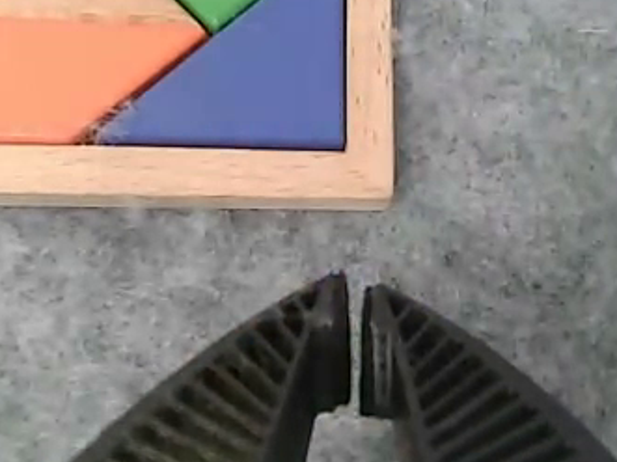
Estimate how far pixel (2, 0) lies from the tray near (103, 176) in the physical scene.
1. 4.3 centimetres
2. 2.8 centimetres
1
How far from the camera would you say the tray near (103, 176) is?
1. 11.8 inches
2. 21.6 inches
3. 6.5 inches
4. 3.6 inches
3
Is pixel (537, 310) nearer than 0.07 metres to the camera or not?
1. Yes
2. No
2
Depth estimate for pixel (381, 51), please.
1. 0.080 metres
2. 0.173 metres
2
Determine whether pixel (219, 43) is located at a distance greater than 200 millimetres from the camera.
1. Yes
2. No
2
